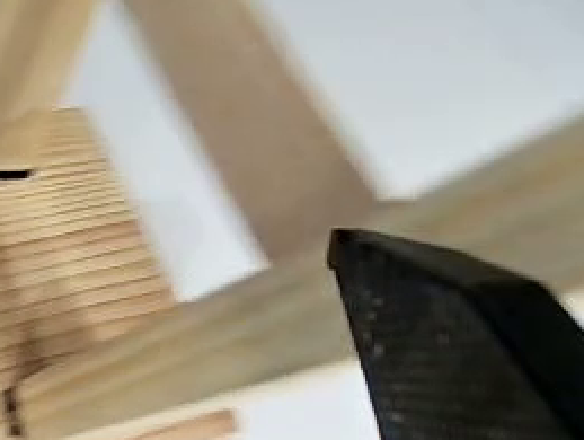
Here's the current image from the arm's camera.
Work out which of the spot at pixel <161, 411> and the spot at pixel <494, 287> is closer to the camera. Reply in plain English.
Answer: Between the spot at pixel <161, 411> and the spot at pixel <494, 287>, the lens is nearest to the spot at pixel <494, 287>.
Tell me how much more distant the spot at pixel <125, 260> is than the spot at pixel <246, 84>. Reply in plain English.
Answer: Behind the spot at pixel <246, 84>, at a greater camera distance, sits the spot at pixel <125, 260>, by 88mm.
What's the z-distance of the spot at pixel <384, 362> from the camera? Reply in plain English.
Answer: The camera is separated from the spot at pixel <384, 362> by 94mm.
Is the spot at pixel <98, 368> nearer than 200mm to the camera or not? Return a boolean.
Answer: True
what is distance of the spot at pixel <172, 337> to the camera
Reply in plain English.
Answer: Along the camera's viewing axis, the spot at pixel <172, 337> is 147mm out.
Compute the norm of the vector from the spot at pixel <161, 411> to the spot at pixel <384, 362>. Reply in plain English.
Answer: The estimated distance from the spot at pixel <384, 362> to the spot at pixel <161, 411> is 73mm.
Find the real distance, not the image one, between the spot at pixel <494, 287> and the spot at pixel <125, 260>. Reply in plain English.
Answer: The direct distance between the spot at pixel <494, 287> and the spot at pixel <125, 260> works out to 169mm.
